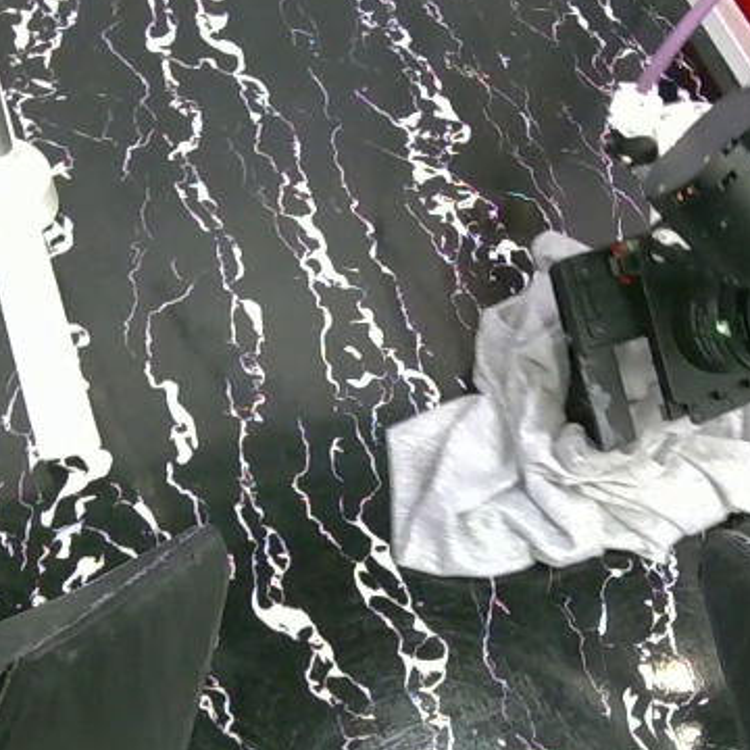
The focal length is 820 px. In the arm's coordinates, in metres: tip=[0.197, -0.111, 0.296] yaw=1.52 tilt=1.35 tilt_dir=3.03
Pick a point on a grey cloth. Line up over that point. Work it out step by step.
Grey cloth: pixel (503, 488)
Spot straight below the gripper: (333, 746)
Error right in the image: about 0.081 m
Error up in the image: about 0.138 m
Image right, in the arm's axes = (cos(yaw), sin(yaw)) = (cos(1.52), sin(1.52)) = (0.051, 0.999)
Image up, in the arm's axes = (-sin(yaw), cos(yaw)) = (-0.999, 0.051)
Move = error right * image right + error up * image up = 0.081 * (0.051, 0.999) + 0.138 * (-0.999, 0.051) = (-0.134, 0.088) m
Goal = tip + move = (0.197, -0.111) + (-0.134, 0.088) = (0.063, -0.023) m
Length of the move = sqrt((-0.134)^2 + 0.088^2) = 0.160 m
Lined up before the move (within 0.02 m)? 0.160 >= 0.02, so no
